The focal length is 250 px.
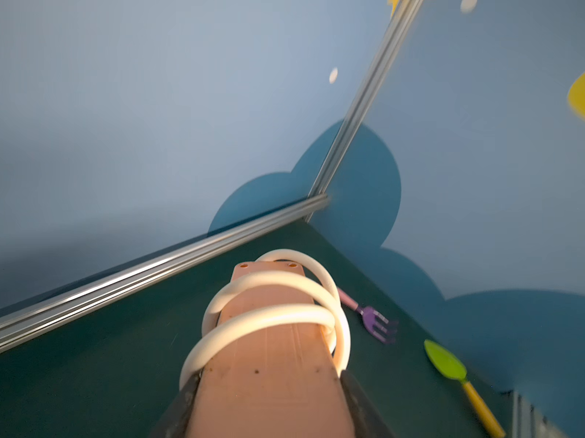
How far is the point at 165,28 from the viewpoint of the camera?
0.849ft

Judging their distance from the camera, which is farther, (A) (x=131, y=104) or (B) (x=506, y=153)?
(B) (x=506, y=153)

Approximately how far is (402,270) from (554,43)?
0.502m

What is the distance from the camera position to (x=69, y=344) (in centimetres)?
33.5

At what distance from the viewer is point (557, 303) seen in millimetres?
545

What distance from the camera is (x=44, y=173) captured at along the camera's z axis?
249mm

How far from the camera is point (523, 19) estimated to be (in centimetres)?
49.5

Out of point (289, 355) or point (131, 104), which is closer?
point (289, 355)

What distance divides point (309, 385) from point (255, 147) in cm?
46.2

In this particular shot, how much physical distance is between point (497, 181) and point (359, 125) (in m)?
0.326

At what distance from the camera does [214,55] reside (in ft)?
1.042

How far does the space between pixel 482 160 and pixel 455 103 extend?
128 mm

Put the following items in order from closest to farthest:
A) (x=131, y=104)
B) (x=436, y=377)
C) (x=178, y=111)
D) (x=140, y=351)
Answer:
(x=131, y=104), (x=178, y=111), (x=140, y=351), (x=436, y=377)

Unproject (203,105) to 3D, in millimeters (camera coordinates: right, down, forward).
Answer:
(-130, -152, 349)

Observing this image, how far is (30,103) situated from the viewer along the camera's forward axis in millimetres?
210

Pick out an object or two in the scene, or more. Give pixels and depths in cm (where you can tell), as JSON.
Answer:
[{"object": "cord", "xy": [263, 315]}, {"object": "power strip", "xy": [275, 352], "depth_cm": 8.5}, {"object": "green spoon", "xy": [448, 365], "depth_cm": 62.2}]

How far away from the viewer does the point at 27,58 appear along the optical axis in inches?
7.61

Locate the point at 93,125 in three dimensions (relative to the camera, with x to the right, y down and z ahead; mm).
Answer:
(-224, -99, 259)
